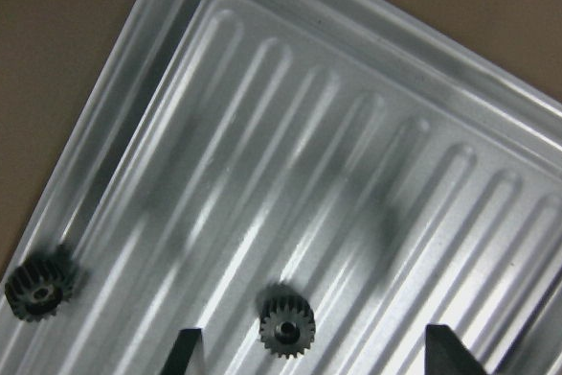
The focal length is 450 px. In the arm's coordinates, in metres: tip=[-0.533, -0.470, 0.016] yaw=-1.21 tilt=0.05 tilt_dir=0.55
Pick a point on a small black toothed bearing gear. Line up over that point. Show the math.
Small black toothed bearing gear: at (285, 322)
Going straight down, the gripper lands at: (311, 335)
Gap right in the picture ≈ -0.009 m
Gap up in the picture ≈ 0.004 m
Picture right, in the arm's axes = (cos(yaw), sin(yaw)) = (cos(-1.21), sin(-1.21)) = (0.353, -0.936)
Picture up, in the arm's axes = (-sin(yaw), cos(yaw)) = (0.936, 0.353)
Move = gap right × picture right + gap up × picture up = -0.009 × (0.353, -0.936) + 0.004 × (0.936, 0.353) = (0.001, 0.010) m
Goal = tip + move = (-0.533, -0.470) + (0.001, 0.010) = (-0.532, -0.460) m
Distance to move = √(0.001² + 0.010²) = 0.010 m
Lined up before the move (within 0.02 m)? 0.010 < 0.02, so yes
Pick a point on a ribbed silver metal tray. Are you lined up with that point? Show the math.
Ribbed silver metal tray: at (354, 145)
Going straight down, the gripper lands at: (311, 335)
Gap right in the picture ≈ 0.018 m
Gap up in the picture ≈ 0.071 m
Picture right, in the arm's axes = (cos(yaw), sin(yaw)) = (cos(-1.21), sin(-1.21)) = (0.353, -0.936)
Picture up, in the arm's axes = (-sin(yaw), cos(yaw)) = (0.936, 0.353)
Move = gap right × picture right + gap up × picture up = 0.018 × (0.353, -0.936) + 0.071 × (0.936, 0.353) = (0.073, 0.008) m
Goal = tip + move = (-0.533, -0.470) + (0.073, 0.008) = (-0.460, -0.462) m
Distance to move = √(0.073² + 0.008²) = 0.073 m
Lined up (within 0.02 m)? 0.073 ≥ 0.02, so no
